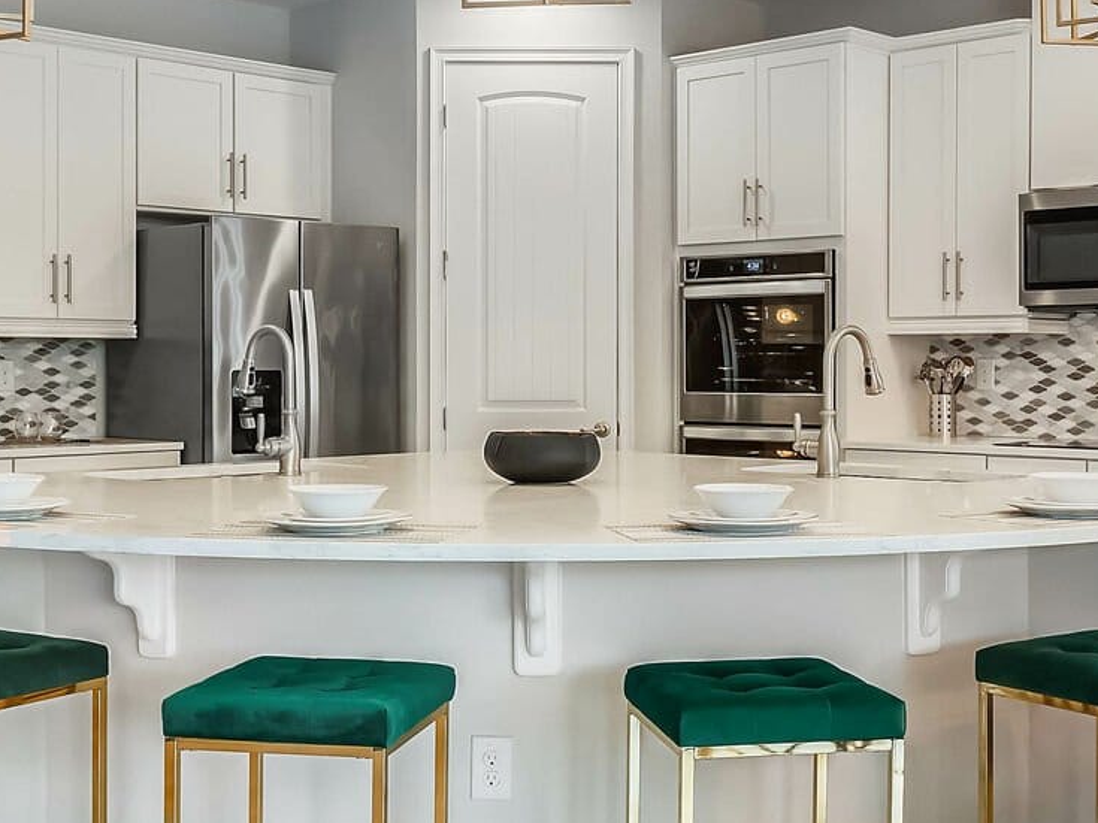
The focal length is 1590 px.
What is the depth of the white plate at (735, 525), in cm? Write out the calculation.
Edges: (672, 522), (814, 522)
Actual size ≈ 22.9 cm
Size in the image = 814 - 672 = 142 px
Depth = focal length · actual size / size in the image = 1590 · 22.9 / 142 = 256.4 cm
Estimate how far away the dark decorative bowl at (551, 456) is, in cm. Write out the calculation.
Edges: (482, 458), (601, 455)
Actual size ≈ 25.9 cm
Size in the image = √((601 - 482)² + (458 - 455)²) = 119 px
Depth = focal length · actual size / size in the image = 1590 · 25.9 / 119 = 346.1 cm
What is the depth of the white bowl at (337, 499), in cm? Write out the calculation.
Edges: (290, 489), (385, 489)
Actual size ≈ 15.2 cm
Size in the image = 385 - 290 = 95 px
Depth = focal length · actual size / size in the image = 1590 · 15.2 / 95 = 254.4 cm
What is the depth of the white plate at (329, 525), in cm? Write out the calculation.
Edges: (269, 525), (407, 523)
Actual size ≈ 21.9 cm
Size in the image = √((407 - 269)² + (525 - 523)²) = 138 px
Depth = focal length · actual size / size in the image = 1590 · 21.9 / 138 = 252.3 cm
